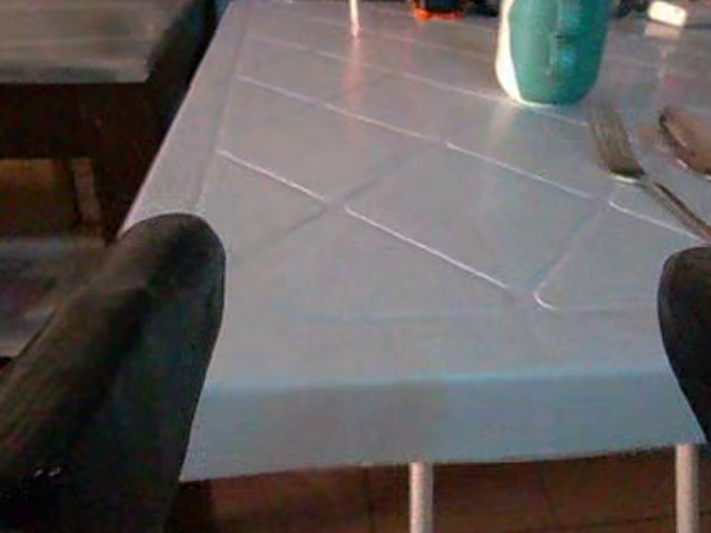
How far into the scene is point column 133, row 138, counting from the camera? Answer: 61.8 cm.
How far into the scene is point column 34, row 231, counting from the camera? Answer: 113.7 cm.
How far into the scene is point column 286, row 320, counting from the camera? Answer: 25.2 cm.
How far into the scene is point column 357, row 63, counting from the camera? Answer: 57.9 cm.
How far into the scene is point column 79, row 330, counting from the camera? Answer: 7.1 cm.
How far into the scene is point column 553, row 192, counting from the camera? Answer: 35.2 cm.
